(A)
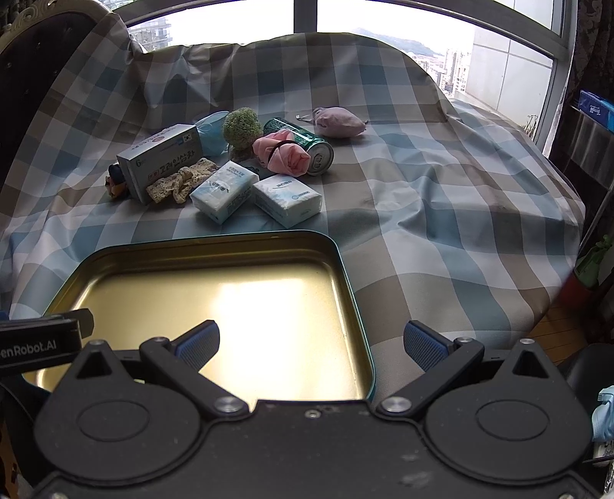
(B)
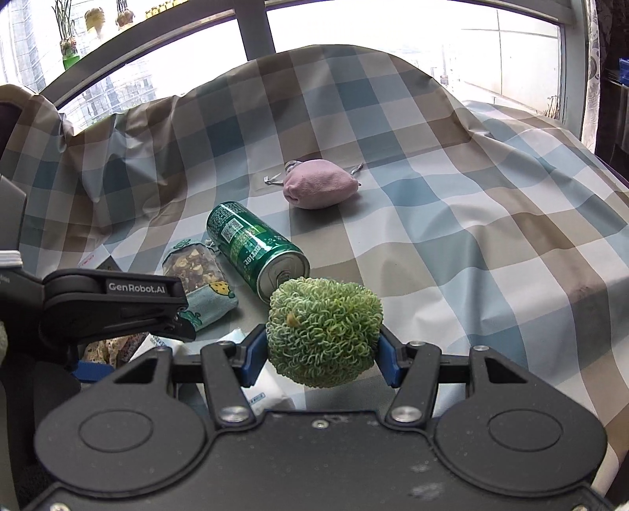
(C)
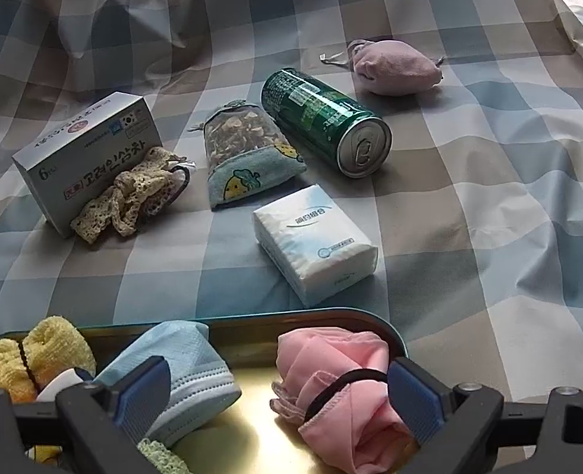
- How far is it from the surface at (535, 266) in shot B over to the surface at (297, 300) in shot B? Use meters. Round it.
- 0.24 m.
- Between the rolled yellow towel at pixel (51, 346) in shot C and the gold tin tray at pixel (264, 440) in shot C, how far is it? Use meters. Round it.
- 0.14 m.
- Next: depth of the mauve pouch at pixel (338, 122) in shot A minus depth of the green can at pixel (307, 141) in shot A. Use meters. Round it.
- 0.09 m.
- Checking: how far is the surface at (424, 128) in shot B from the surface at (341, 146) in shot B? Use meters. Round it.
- 0.15 m.
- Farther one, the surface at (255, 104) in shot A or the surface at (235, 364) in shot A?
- The surface at (255, 104) in shot A.
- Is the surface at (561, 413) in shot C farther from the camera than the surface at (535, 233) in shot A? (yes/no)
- No.
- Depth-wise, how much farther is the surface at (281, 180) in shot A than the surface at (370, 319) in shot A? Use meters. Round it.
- 0.12 m.
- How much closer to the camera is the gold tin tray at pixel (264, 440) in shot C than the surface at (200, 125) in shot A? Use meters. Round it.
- 0.20 m.
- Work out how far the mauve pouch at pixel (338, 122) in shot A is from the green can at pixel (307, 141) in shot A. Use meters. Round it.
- 0.13 m.
